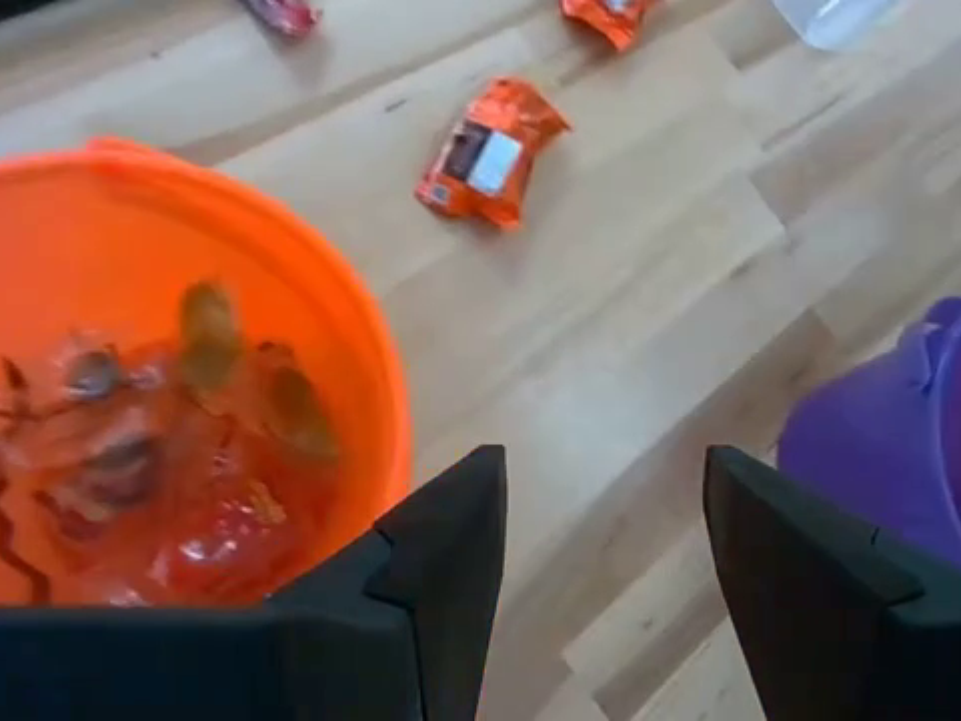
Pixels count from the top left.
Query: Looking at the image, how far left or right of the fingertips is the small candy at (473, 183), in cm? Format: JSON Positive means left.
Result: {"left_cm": 4.8}
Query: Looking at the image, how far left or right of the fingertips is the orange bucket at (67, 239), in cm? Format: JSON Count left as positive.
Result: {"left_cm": 15.1}
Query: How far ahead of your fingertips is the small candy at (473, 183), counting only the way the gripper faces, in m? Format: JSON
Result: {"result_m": 0.214}
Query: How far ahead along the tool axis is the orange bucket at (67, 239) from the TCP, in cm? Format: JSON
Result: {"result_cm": 8.9}
